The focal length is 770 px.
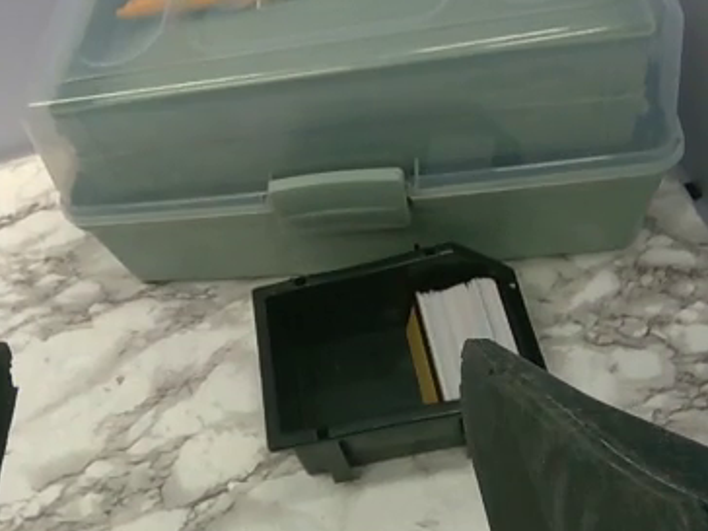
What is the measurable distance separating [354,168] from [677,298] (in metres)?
0.247

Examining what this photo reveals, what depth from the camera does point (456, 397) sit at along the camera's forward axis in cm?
48.2

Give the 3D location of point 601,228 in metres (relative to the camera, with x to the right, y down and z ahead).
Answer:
(0.170, -0.026, 0.551)

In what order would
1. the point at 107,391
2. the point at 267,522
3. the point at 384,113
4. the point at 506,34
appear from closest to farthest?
the point at 506,34 < the point at 384,113 < the point at 267,522 < the point at 107,391

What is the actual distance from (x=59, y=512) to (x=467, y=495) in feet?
0.955

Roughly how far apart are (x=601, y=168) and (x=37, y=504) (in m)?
0.456

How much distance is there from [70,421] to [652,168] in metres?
0.450

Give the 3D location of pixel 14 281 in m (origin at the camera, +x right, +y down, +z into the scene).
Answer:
(-0.312, 0.015, 0.670)

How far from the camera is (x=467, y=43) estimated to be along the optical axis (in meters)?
0.424

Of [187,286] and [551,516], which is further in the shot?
[187,286]

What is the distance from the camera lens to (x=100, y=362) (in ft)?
1.984

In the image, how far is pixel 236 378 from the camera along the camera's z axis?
0.577 metres

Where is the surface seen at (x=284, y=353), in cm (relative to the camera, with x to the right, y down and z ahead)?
(-4.9, 6.1, 53.2)

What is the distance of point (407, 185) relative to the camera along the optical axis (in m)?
0.495

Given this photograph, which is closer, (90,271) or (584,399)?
(584,399)

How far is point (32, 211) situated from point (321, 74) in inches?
16.06

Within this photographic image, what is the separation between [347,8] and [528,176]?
152mm

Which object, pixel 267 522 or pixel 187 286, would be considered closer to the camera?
pixel 267 522

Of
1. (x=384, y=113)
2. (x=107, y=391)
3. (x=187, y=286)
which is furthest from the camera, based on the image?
(x=187, y=286)

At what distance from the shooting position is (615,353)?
1.781 feet

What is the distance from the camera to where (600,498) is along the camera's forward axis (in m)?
0.090

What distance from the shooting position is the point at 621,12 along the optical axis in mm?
413

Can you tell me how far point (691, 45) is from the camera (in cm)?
57.3
